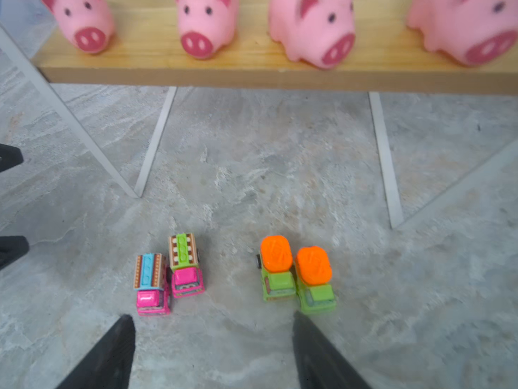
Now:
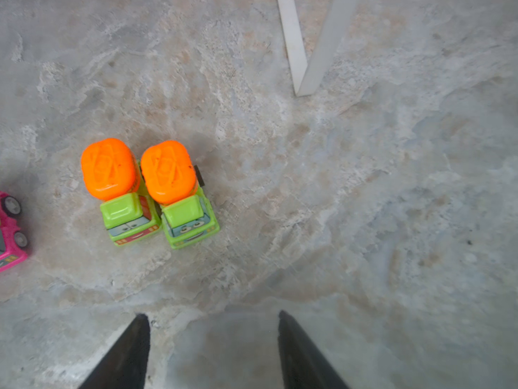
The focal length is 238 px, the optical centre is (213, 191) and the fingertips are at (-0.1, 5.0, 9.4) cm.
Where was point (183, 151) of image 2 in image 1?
[325, 255]
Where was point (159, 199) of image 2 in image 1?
[309, 281]
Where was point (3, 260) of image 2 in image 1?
[195, 290]
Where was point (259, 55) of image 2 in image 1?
[365, 194]
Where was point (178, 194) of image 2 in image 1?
[320, 281]
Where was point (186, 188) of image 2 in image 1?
[326, 279]
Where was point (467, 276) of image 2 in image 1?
out of view
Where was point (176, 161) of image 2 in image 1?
[323, 261]
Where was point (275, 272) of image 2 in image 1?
[372, 352]
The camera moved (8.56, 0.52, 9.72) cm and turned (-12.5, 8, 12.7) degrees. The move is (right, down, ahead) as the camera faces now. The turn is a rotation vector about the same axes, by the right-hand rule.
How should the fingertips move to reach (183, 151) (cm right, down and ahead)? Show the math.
Match in image 1: (325, 255)
Lens distortion: small
Corrected for the turn = (325, 255) rotated by (12.5, -8, -12.7) degrees = (290, 180)
Shift in x = 290 - 183 = 107 px
Pixels from centre = 290 - 213 = 77 px
Depth = (focal length * move right - pixels from centre * move ahead) / shift = (238 * 8.56 - 77 * 9.72) / 107 = (2037.28 - 748.44) / 107 = 1288.84 / 107 = 12.0 cm
Right of the camera = (x - centre x) * depth / focal length = (183 - 213) * 12.0 / 238 = -1.5 cm
Down from the camera = (y - centre y) * depth / focal length = (151 - 191) * 12.0 / 238 = -2.0 cm
From the fingertips = (right, down, depth) - fingertips = (-1.5, -2.0, 12.0) - (-0.1, 5.0, 9.4) = (-1.4, -7.0, 2.6) cm
Between the fingers? no
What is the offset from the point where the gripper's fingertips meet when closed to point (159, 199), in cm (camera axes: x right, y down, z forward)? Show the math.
Match in image 1: (309, 281)
Lens distortion: small
Corrected for the turn = (309, 281) rotated by (12.5, -8, -12.7) degrees = (279, 206)
Shift in x = 279 - 159 = 120 px
Pixels from centre = 279 - 213 = 66 px
Depth = (focal length * move right - pixels from centre * move ahead) / shift = (238 * 8.56 - 66 * 9.72) / 120 = (2037.28 - 641.52) / 120 = 1395.76 / 120 = 11.6 cm
Right of the camera = (x - centre x) * depth / focal length = (159 - 213) * 11.6 / 238 = -2.6 cm
Down from the camera = (y - centre y) * depth / focal length = (199 - 191) * 11.6 / 238 = 0.4 cm
From the fingertips = (right, down, depth) - fingertips = (-2.6, 0.4, 11.6) - (-0.1, 5.0, 9.4) = (-2.5, -4.6, 2.2) cm
Between the fingers? no
